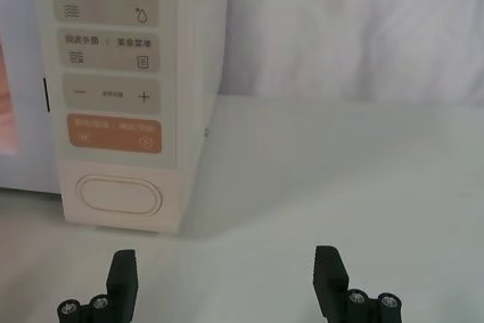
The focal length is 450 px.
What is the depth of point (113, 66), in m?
0.254
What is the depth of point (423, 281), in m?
0.291
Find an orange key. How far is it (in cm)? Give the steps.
Pixel: (114, 136)
Endpoints: (69, 129), (162, 137)
Span in the image = sqrt((162 - 69)^2 + (137 - 129)^2) = 93 px
Real span: about 5.8 cm
Depth = focal length * real span / span in the image = 450 * 5.8 / 93 = 28.1 cm
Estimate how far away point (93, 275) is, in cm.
28.5
